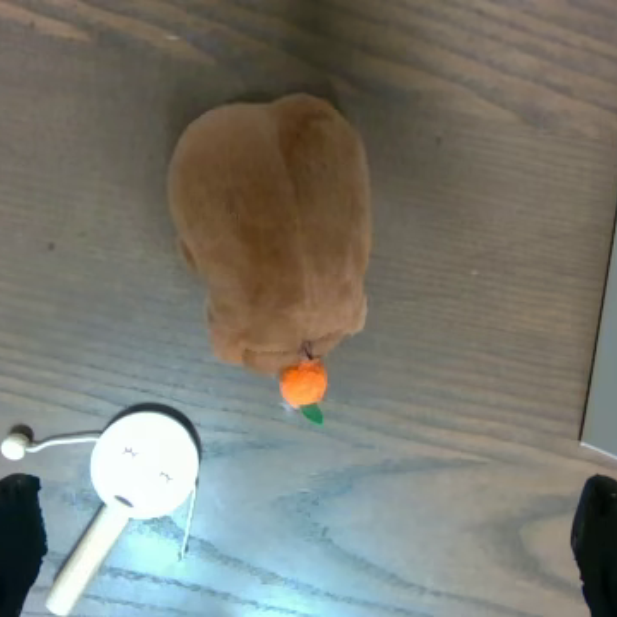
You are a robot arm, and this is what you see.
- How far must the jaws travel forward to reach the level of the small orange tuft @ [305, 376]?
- Around 0.128 metres forward.
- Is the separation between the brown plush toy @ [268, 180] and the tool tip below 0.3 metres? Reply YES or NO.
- YES.
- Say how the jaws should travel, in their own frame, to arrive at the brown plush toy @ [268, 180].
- The TCP reaches the brown plush toy @ [268, 180] after a tool-frame translation of 0.011 metres left, 0.027 metres up and 0.126 metres forward.
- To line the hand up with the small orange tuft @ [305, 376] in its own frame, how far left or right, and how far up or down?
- The gripper should go 0.002 metres right and 0.056 metres down.
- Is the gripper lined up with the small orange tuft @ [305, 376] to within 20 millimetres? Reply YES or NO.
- NO.
